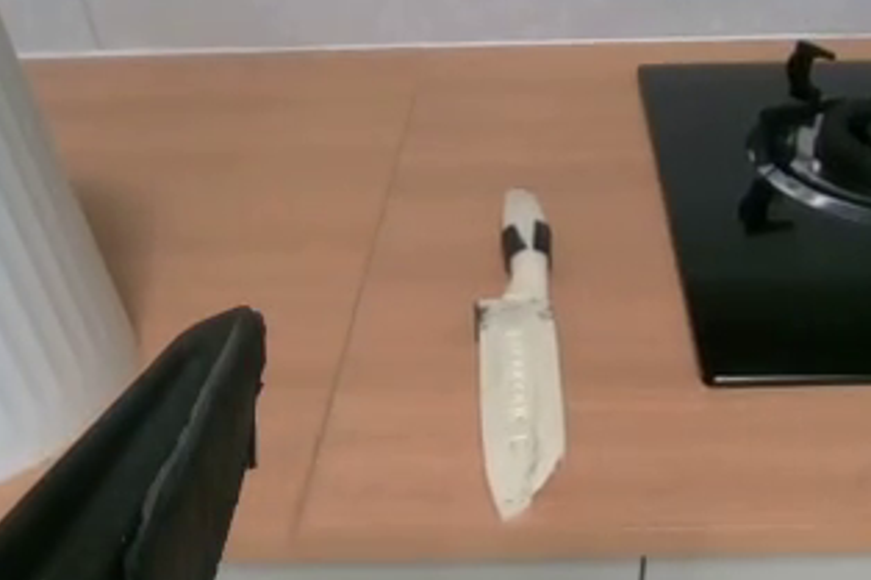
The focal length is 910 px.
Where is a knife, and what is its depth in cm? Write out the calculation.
Position in the image: (522, 370)
Endpoints: (479, 357), (560, 351)
Span in the image = sqrt((560 - 479)**2 + (357 - 351)**2) = 81 px
Actual span ~ 4.3 cm
Distance from the camera = focal length * actual span / span in the image = 910 * 4.3 / 81 = 48.3 cm
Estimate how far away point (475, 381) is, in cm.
49.4
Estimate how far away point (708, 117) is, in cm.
72.8
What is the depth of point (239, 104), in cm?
75.1
